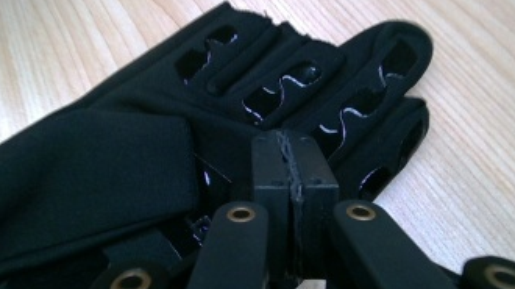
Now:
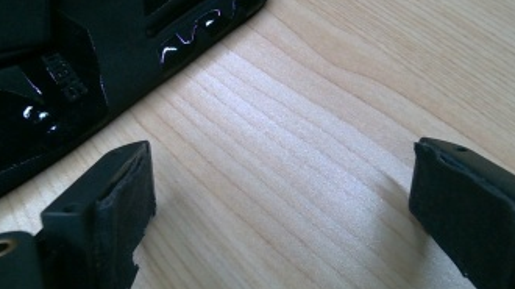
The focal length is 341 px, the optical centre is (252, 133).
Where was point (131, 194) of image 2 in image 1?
on the gripper
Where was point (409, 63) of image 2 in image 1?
out of view
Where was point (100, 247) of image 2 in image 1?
on the gripper
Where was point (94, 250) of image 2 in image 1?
on the gripper
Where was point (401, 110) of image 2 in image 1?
out of view
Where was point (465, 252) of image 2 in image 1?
on the gripper
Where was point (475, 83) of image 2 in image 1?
out of view
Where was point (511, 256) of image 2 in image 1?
on the gripper
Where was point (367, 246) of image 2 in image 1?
out of view
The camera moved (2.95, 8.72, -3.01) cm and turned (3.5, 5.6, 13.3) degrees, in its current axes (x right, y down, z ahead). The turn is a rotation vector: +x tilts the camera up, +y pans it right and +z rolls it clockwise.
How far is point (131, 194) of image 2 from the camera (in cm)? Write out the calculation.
In image 1: it moves with the camera, so can't triangulate
Depth ≈ 7.5 cm
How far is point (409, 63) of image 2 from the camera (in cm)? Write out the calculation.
In image 1: out of view, so can't triangulate
Depth ≈ 13.2 cm
